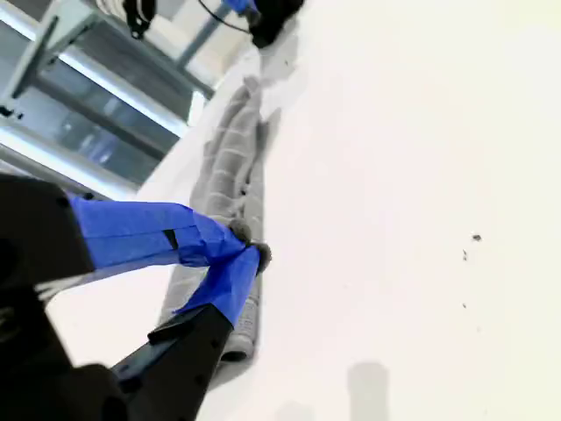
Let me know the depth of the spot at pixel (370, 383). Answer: 6.5 inches.
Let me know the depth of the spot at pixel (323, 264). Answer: 8.8 inches.
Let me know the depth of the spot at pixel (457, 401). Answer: 5.3 inches.
